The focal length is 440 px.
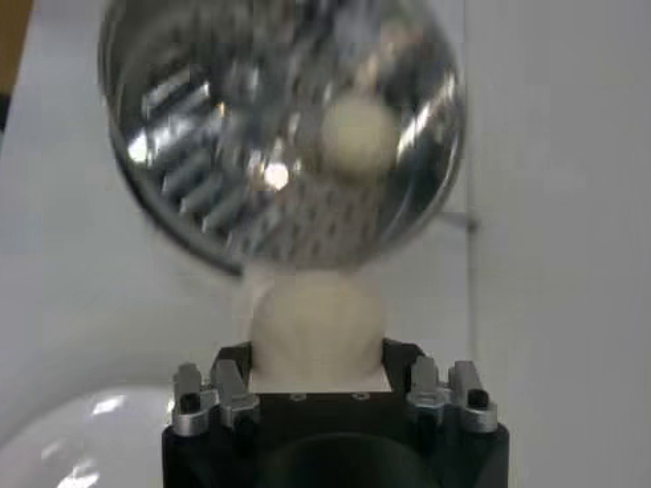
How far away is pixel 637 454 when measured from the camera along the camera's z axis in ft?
1.33

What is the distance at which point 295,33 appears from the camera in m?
0.43

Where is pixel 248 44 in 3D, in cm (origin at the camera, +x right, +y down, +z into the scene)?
(-7.4, -18.9, 41.3)

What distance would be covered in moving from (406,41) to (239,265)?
0.26 m

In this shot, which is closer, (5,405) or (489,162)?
(5,405)

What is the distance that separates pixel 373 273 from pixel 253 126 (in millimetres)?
258

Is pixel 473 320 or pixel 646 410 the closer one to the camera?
pixel 646 410

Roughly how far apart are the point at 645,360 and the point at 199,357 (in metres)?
0.44

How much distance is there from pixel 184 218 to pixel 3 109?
1058mm

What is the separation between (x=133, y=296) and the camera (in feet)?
1.54

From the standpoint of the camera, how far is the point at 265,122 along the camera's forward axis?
1.325 ft

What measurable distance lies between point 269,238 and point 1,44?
1.24 m

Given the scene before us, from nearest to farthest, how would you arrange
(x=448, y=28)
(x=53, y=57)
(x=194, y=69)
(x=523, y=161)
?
1. (x=194, y=69)
2. (x=53, y=57)
3. (x=523, y=161)
4. (x=448, y=28)

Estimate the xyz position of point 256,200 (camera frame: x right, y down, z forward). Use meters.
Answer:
(-0.062, -0.038, 0.386)

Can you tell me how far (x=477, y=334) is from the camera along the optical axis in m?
0.60

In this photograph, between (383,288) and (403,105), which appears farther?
(383,288)

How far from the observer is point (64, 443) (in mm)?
408

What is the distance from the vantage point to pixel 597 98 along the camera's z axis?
477 millimetres

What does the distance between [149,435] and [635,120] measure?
1.885ft

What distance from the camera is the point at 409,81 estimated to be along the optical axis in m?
0.42

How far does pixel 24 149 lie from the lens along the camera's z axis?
464 millimetres

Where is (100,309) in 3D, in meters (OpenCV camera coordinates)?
(-0.243, 0.071, 0.454)

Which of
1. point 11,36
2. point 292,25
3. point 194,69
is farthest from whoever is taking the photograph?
point 11,36
